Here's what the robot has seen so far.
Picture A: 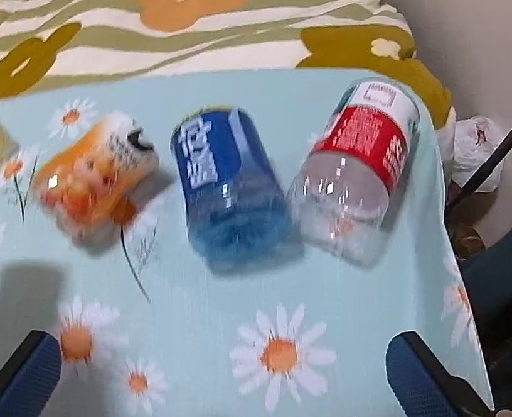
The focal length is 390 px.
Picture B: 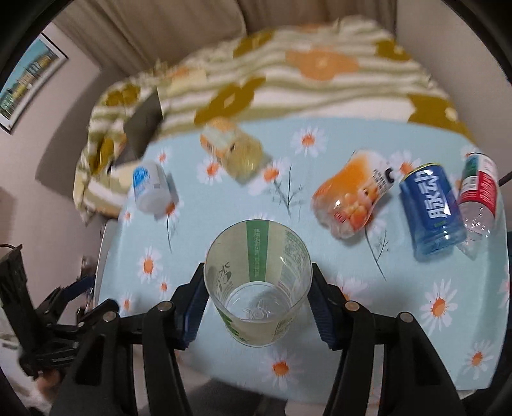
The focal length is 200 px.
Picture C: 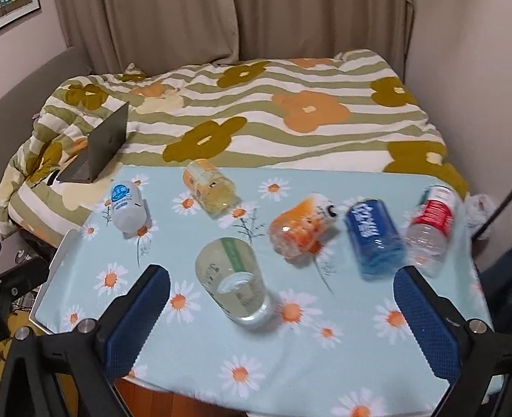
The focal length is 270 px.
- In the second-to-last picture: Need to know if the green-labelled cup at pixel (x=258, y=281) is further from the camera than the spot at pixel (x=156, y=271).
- no
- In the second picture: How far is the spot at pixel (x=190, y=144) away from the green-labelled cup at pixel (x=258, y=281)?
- 29.9 cm
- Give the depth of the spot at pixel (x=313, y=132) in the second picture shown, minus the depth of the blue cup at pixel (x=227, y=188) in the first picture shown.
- 4.3 cm
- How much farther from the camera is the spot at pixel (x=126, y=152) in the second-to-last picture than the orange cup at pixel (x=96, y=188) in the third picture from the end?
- 54.1 cm
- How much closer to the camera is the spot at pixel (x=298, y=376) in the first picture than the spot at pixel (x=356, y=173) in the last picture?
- 23.8 cm
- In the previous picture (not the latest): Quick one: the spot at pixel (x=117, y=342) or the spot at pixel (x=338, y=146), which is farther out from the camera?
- the spot at pixel (x=338, y=146)
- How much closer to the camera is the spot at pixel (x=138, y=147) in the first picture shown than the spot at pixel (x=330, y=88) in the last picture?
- 77.0 cm
